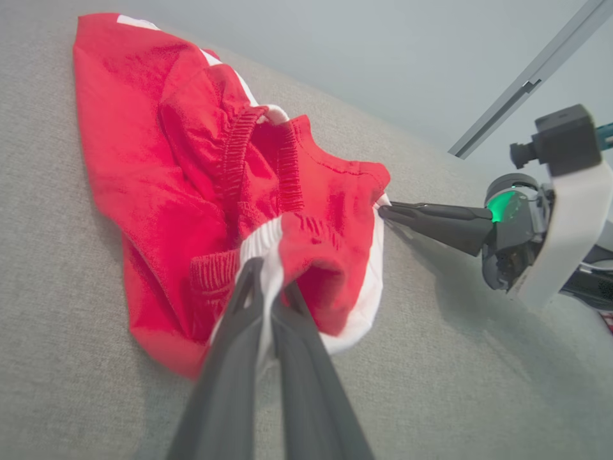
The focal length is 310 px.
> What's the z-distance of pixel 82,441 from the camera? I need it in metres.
0.114 m, roughly.
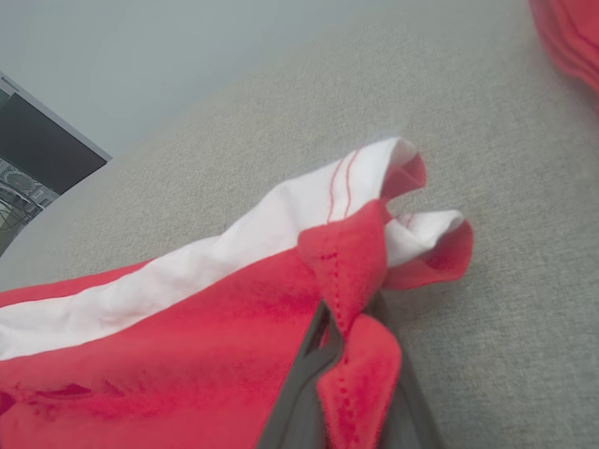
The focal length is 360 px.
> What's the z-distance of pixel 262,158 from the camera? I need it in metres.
0.267 m, roughly.
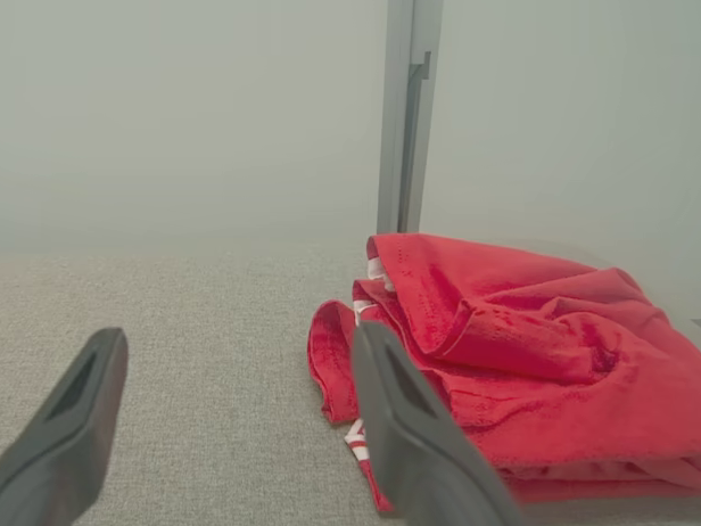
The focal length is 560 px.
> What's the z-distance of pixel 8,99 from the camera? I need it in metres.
0.759 m, roughly.
